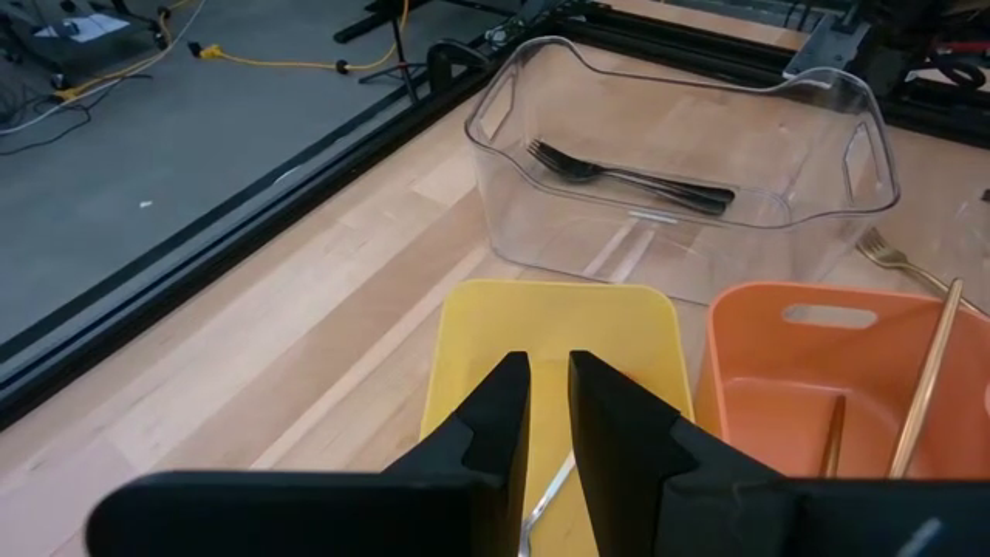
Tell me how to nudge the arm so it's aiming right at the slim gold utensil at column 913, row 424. You'd go 0.184m right and 0.086m down.
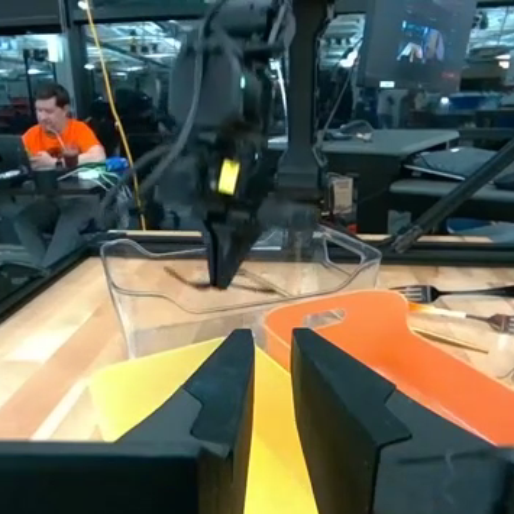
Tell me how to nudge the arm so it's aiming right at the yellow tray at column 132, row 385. You'd go 0.082m left and 0.152m down.
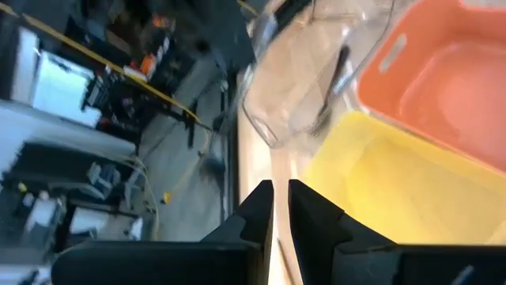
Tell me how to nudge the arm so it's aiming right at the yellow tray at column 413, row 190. You'd go 0.171m right and 0.093m down.
